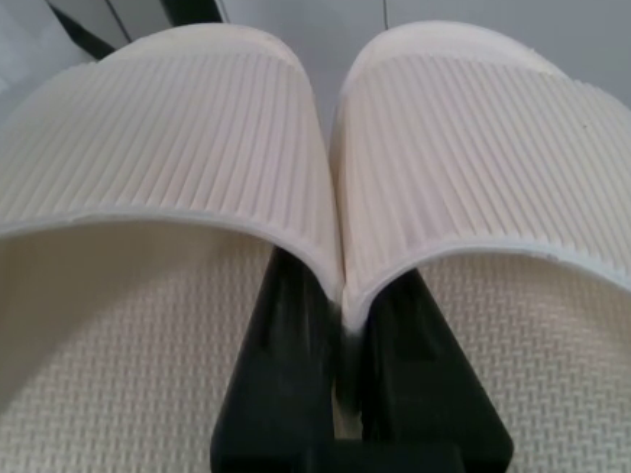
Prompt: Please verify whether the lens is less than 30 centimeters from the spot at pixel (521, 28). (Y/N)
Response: N.

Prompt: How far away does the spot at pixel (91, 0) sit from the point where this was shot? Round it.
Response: The camera is 71 centimeters from the spot at pixel (91, 0).

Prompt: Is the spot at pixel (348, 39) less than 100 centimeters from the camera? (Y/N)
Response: Y.

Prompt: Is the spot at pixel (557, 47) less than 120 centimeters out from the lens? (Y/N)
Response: Y.

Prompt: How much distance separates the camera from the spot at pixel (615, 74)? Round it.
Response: Somewhere near 50 centimeters.

